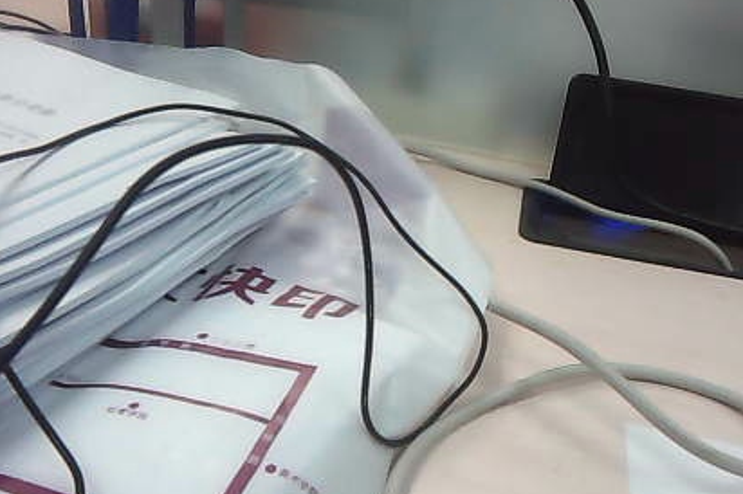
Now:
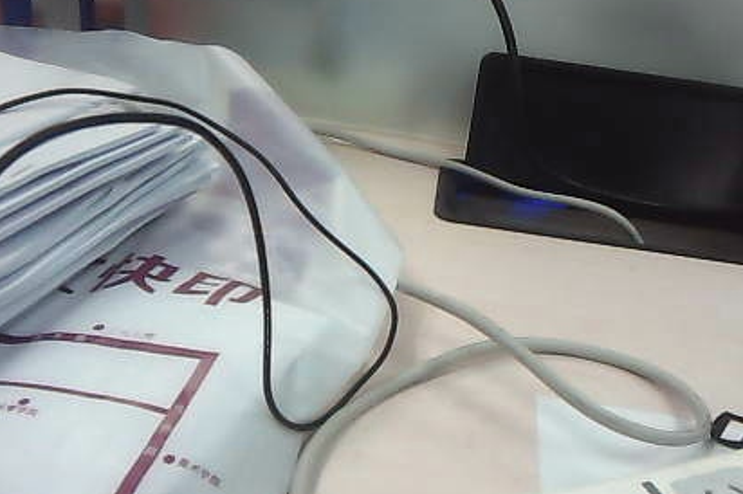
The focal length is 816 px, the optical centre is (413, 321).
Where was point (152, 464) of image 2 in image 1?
[255, 472]
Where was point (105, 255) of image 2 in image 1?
[207, 265]
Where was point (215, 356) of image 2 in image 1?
[313, 369]
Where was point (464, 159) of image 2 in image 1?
[549, 179]
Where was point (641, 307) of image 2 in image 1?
[731, 336]
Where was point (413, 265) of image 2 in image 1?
[501, 285]
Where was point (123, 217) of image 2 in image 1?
[226, 229]
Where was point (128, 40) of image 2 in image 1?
[231, 57]
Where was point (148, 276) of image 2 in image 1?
[248, 288]
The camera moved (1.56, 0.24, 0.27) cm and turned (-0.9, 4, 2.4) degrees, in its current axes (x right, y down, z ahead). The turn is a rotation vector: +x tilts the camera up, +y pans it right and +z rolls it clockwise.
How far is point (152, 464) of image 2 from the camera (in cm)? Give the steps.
Match in image 1: (255, 472)
Lens distortion: small
Without the rotation = (255, 472) rotated by (0.9, -4, -2.4) degrees = (202, 469)
Shift in x = 202 - 152 = 50 px
Pixels from centre = 202 - 413 = -211 px
Depth = (focal length * move right - pixels from centre * move ahead) / shift = (816 * 1.56 - (-211) * 0.27) / 50 = (1272.96 - (-56.97)) / 50 = 1329.93 / 50 = 26.6 cm
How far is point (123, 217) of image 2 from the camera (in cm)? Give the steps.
Match in image 1: (226, 229)
Lens distortion: small
Without the rotation = (226, 229) rotated by (0.9, -4, -2.4) degrees = (160, 223)
Shift in x = 160 - 123 = 37 px
Pixels from centre = 160 - 413 = -253 px
Depth = (focal length * move right - pixels from centre * move ahead) / shift = (816 * 1.56 - (-253) * 0.27) / 37 = (1272.96 - (-68.31)) / 37 = 1341.27 / 37 = 36.3 cm
